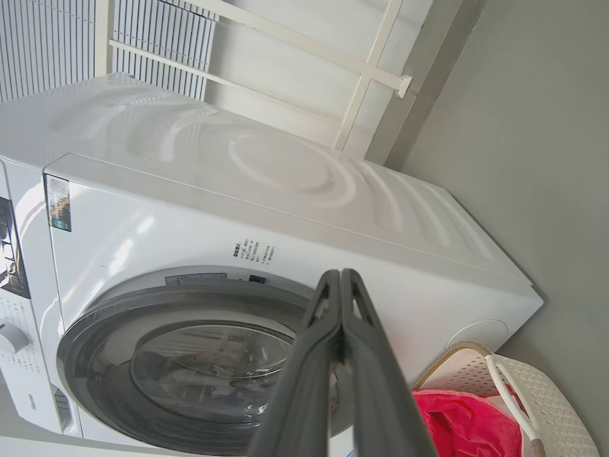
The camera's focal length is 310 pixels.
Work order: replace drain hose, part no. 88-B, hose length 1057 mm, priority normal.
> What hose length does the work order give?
1057 mm
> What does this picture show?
A tilted view shows a white front-loading washing machine on a grey floor, with a gripper in front of it and a light-coloured basket holding something red nearby.
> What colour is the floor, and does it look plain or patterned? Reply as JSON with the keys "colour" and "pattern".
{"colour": "grey", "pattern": "plain"}
> Report the depth value at pixel (97, 333). (Unit: cm) Roughly is fine.
41
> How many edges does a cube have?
Twelve edges
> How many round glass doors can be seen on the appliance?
There is one round glass door.
